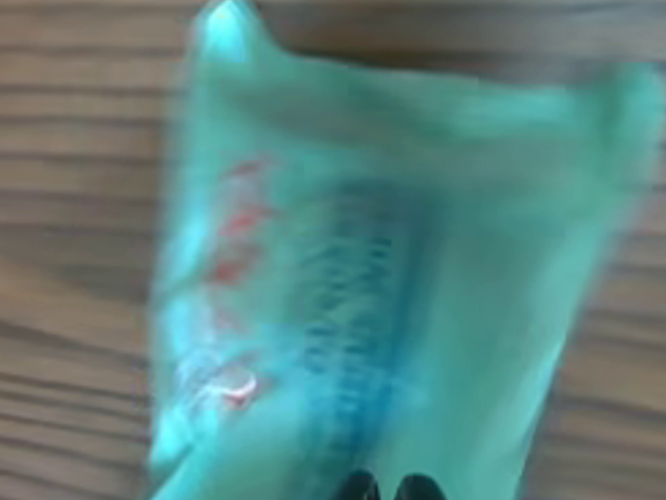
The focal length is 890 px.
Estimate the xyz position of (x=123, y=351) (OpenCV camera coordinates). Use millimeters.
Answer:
(-40, 20, 175)

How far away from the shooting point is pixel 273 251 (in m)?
0.144

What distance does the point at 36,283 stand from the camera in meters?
0.175

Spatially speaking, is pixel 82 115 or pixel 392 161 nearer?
pixel 392 161

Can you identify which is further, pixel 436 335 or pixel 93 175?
pixel 93 175

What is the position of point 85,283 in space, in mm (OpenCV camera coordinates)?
(-47, 6, 173)

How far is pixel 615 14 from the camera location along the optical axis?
0.501 feet

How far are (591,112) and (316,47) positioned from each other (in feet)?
0.167

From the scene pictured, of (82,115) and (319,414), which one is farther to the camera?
(82,115)

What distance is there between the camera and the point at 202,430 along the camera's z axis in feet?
0.493

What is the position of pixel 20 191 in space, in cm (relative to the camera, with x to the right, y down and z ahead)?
(-5.9, -1.1, 17.2)

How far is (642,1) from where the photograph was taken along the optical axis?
0.497 feet

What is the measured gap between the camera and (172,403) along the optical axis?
168 millimetres

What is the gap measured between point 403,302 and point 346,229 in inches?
0.58

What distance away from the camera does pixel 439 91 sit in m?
0.154

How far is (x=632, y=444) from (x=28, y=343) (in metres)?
0.118

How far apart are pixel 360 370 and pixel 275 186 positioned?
0.033 metres

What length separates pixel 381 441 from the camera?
0.464 feet

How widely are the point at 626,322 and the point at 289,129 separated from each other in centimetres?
7.2

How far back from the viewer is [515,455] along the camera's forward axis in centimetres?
16.4

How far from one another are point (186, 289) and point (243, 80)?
3.9 cm
